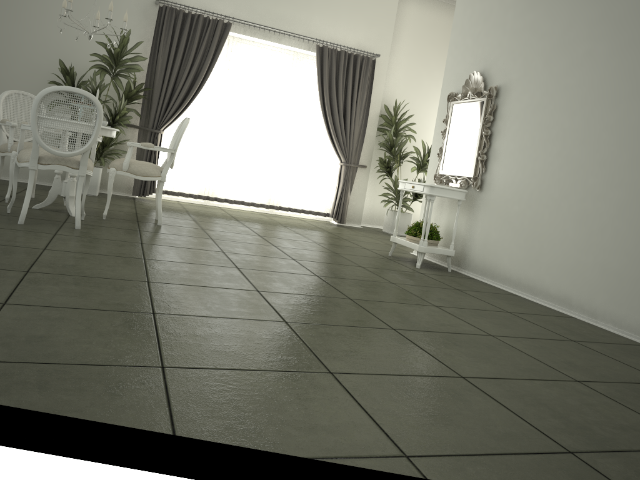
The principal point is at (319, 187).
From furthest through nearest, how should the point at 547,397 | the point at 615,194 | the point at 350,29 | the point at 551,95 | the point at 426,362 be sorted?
1. the point at 350,29
2. the point at 551,95
3. the point at 615,194
4. the point at 426,362
5. the point at 547,397

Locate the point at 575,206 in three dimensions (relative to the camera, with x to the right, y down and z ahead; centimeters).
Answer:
(194, 14, 420)

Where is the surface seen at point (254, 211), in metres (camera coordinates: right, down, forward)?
(-1.00, 0.36, 8.36)

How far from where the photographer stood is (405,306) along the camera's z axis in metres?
3.43

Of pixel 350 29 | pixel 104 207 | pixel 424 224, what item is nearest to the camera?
pixel 424 224

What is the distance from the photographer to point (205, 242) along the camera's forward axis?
184 inches

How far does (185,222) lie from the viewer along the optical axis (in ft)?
18.9

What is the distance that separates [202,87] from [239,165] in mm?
1200

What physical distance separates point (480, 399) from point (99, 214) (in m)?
4.28

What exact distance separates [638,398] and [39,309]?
254 cm

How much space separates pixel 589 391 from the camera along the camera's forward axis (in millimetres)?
2354

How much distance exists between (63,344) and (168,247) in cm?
224

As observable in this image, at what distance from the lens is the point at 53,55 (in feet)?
23.2

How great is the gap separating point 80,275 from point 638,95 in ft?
12.3

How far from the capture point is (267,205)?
8.07 metres

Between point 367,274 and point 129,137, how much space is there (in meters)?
4.48

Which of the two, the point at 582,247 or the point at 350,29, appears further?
the point at 350,29

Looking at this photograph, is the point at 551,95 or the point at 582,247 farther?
the point at 551,95

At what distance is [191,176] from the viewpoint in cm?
768

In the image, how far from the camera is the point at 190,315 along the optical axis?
2497 mm

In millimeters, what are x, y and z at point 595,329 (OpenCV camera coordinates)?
(1855, 951, 3717)

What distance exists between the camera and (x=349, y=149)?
8.25 m

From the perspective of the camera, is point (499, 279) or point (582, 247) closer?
point (582, 247)
